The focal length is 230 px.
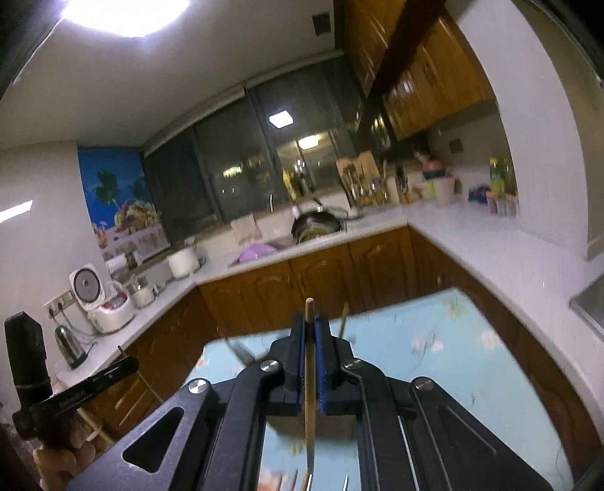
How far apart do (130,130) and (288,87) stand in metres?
1.648

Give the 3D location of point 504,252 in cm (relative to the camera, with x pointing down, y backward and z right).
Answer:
(-1.6, -46.8, 54.9)

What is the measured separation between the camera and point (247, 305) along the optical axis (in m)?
1.469

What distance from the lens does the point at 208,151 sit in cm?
206.9

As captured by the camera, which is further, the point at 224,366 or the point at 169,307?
the point at 169,307

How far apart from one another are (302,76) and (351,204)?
1474mm

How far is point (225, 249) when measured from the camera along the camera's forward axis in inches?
81.05

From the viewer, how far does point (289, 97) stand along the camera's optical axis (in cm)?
187.6

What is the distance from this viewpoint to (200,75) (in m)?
1.372

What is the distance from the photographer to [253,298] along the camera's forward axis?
1440 mm

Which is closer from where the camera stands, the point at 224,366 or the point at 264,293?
the point at 224,366

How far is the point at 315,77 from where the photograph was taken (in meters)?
1.784

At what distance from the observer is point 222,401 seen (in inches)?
2.46

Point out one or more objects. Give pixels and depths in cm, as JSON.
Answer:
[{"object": "wooden chopstick", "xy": [310, 396], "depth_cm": 9.7}]

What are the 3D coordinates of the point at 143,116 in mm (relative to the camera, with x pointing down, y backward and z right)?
(-1341, -1477, -1540)

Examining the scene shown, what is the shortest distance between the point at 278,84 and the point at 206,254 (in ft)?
6.090

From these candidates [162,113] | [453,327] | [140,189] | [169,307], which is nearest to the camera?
[453,327]

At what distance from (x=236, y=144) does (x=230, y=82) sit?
68.5 centimetres
